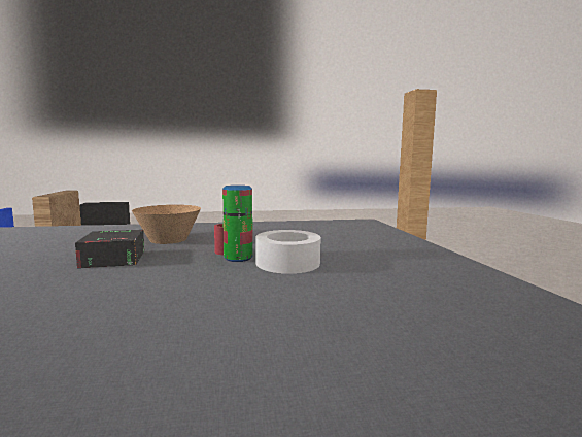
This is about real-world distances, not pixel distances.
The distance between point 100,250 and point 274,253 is 29.2 centimeters.
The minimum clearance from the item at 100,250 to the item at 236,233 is 14.9 centimeters.
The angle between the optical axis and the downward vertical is 80°.
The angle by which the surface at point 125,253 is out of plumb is 0°.
